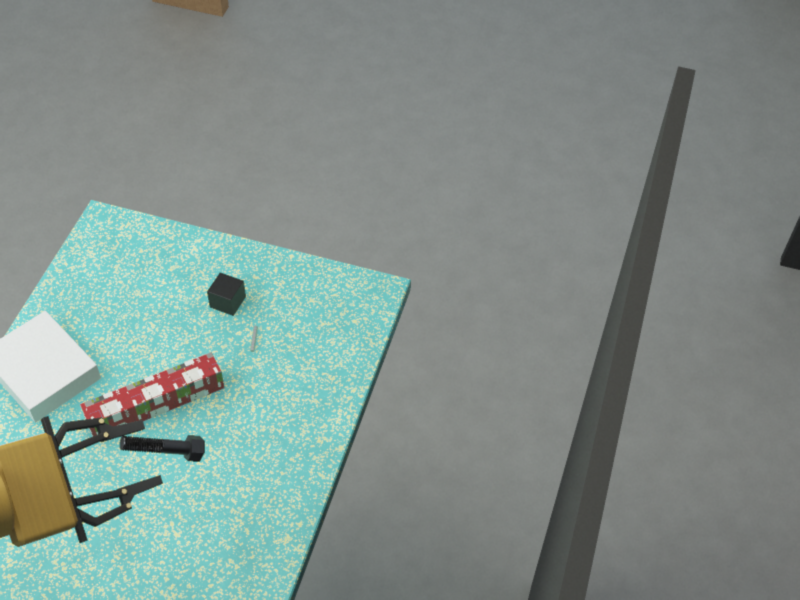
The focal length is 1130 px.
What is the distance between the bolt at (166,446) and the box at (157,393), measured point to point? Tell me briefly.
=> The distance is about 1 ft.
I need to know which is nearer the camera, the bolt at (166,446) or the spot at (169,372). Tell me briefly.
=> The bolt at (166,446), by the look of it.
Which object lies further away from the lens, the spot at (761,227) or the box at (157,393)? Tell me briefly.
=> The spot at (761,227) sits farther back.
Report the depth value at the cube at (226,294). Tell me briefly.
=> That's 5 ft.
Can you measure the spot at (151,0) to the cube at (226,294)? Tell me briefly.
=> That's roughly 7 ft.
